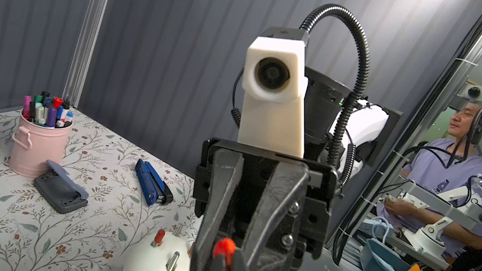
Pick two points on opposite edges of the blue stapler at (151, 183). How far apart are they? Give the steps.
Physical size ≈ 14.0 cm
Edges: (140, 159), (162, 204)
Size in the image = √((162 − 140)² + (204 − 159)²) = 50 px
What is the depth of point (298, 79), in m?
0.14
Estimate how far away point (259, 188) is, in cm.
17.6
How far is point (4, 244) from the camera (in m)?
0.39
